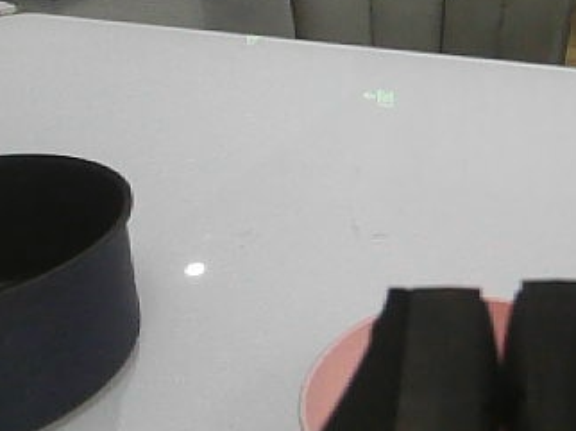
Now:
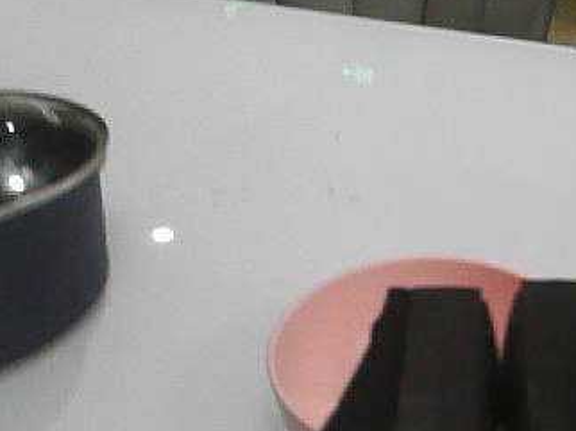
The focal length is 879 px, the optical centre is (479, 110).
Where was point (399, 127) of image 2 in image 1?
[421, 159]
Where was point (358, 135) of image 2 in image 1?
[380, 168]
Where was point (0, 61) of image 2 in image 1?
[27, 109]
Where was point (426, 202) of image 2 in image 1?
[451, 236]
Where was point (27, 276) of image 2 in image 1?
[61, 330]
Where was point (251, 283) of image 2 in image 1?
[280, 326]
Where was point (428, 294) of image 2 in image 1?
on the gripper
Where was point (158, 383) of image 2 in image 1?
out of view
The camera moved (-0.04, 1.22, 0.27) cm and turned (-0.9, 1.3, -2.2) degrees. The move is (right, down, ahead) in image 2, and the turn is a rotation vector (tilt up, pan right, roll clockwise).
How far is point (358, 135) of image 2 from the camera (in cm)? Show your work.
Match in image 1: (380, 168)
Lens distortion: small
Without the rotation = (380, 168) rotated by (0.9, -1.3, 2.2) degrees = (358, 150)
Parallax in y = 150 - 135 = 15 px
Pixels from centre = 150 - 110 = 40 px
Depth = (focal length * move down - pixels from centre * move ahead) / parallax = (879 * 1.22 - 40 * 0.27) / 15 = (1072.38 - 10.8) / 15 = 1061.58 / 15 = 70.8 cm
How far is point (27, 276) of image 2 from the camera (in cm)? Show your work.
Match in image 1: (61, 330)
Lens distortion: small
Without the rotation = (61, 330) rotated by (0.9, -1.3, 2.2) degrees = (30, 301)
Parallax in y = 301 - 276 = 25 px
Pixels from centre = 301 - 110 = 191 px
Depth = (focal length * move down - pixels from centre * move ahead) / parallax = (879 * 1.22 - 191 * 0.27) / 25 = (1072.38 - 51.57) / 25 = 1020.81 / 25 = 40.8 cm
